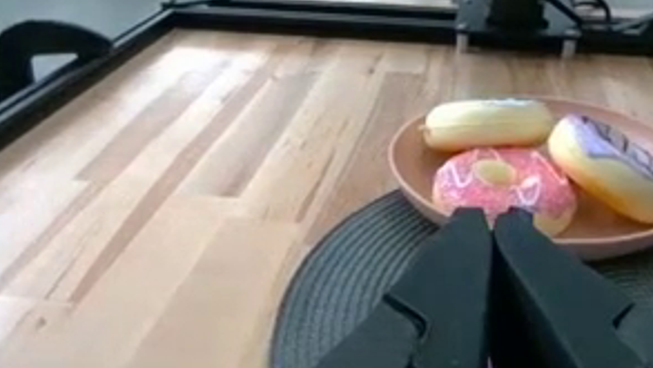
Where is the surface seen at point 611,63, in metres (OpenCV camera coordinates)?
(0.279, -0.117, 0.670)

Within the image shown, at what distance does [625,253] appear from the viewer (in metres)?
0.38

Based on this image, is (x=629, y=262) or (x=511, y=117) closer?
(x=629, y=262)

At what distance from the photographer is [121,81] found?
651mm

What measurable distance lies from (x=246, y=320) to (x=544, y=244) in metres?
0.28

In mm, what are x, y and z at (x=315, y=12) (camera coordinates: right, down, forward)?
(-11, -187, 782)

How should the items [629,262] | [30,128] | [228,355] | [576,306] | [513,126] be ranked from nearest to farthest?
[576,306] < [228,355] < [629,262] < [513,126] < [30,128]

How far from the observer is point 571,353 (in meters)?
0.06

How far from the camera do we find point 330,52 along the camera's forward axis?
2.341 feet

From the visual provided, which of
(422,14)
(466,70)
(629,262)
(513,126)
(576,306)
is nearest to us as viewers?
(576,306)

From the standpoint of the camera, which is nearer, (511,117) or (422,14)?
(511,117)

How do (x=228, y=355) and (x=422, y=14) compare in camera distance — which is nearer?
(x=228, y=355)

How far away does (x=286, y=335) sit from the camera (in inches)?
13.34

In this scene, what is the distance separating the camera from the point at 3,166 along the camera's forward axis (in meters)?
0.52

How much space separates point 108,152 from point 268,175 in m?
0.12

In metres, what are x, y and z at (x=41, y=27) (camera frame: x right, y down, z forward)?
(-0.243, -0.136, 0.652)

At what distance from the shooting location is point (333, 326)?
0.35 metres

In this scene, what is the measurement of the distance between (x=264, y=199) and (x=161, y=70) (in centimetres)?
26.1

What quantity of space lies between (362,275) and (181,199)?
0.14 meters

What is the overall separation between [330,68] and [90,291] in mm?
356

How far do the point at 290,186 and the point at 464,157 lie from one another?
11.8 centimetres

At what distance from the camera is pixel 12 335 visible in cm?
35.6

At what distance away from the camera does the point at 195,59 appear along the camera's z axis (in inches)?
27.37
